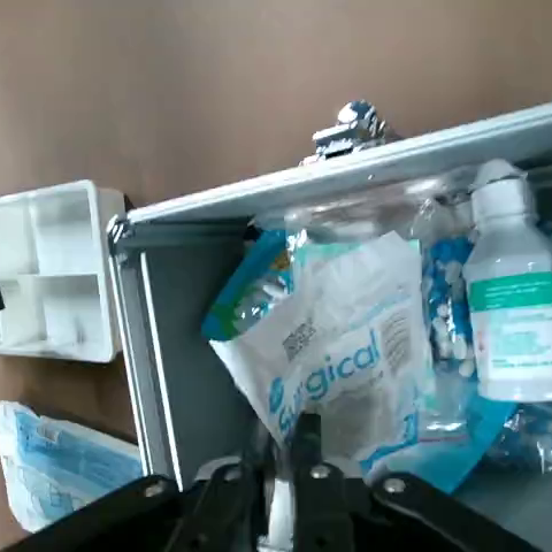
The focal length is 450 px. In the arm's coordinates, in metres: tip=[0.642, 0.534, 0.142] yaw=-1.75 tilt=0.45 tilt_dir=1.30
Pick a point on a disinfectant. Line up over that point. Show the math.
Disinfectant: pixel (515, 299)
Where the gripper would land: (397, 348)
Gap right in the picture ≈ 0.070 m
Gap up in the picture ≈ 0.041 m
Picture right, in the arm's axes = (cos(yaw), sin(yaw)) = (cos(-1.75), sin(-1.75)) = (-0.178, -0.984)
Picture up, in the arm's axes = (-sin(yaw), cos(yaw)) = (0.984, -0.178)
Move = gap right * picture right + gap up * picture up = 0.070 * (-0.178, -0.984) + 0.041 * (0.984, -0.178) = (0.028, -0.076) m
Goal = tip + move = (0.642, 0.534) + (0.028, -0.076) = (0.670, 0.458) m
Length of the move = sqrt(0.028^2 + (-0.076)^2) = 0.081 m
Lined up already (within 0.02 m)? 0.081 >= 0.02, so no
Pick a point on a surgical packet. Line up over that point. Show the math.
Surgical packet: pixel (340, 357)
Where the gripper would land: (397, 348)
Gap right in the picture ≈ 0.017 m, after correcting for the viewing angle (in raw pixels, the point is left of the landing spot)
Gap up in the picture ≈ 0.028 m, after correcting for the viewing angle (in raw pixels, the point is below the landing spot)
Picture right, in the arm's axes = (cos(yaw), sin(yaw)) = (cos(-1.75), sin(-1.75)) = (-0.178, -0.984)
Picture up, in the arm's axes = (-sin(yaw), cos(yaw)) = (0.984, -0.178)
Move = gap right * picture right + gap up * picture up = 0.017 * (-0.178, -0.984) + 0.028 * (0.984, -0.178) = (0.025, -0.022) m
Goal = tip + move = (0.642, 0.534) + (0.025, -0.022) = (0.667, 0.512) m
Length of the move = sqrt(0.025^2 + (-0.022)^2) = 0.033 m
Lined up already (within 0.02 m)? 0.033 >= 0.02, so no
